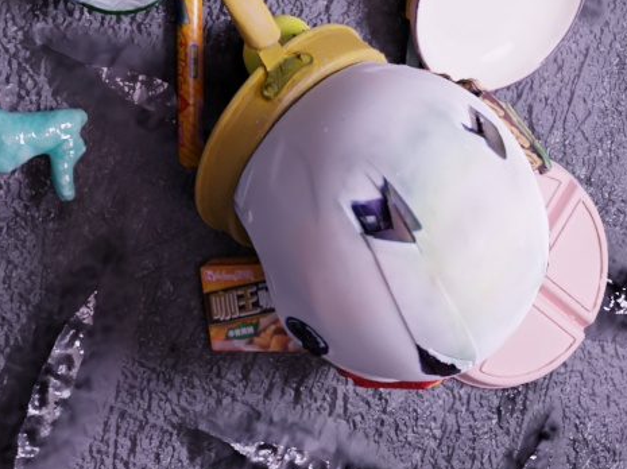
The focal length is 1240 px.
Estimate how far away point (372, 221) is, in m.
0.842
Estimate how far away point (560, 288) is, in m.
1.169
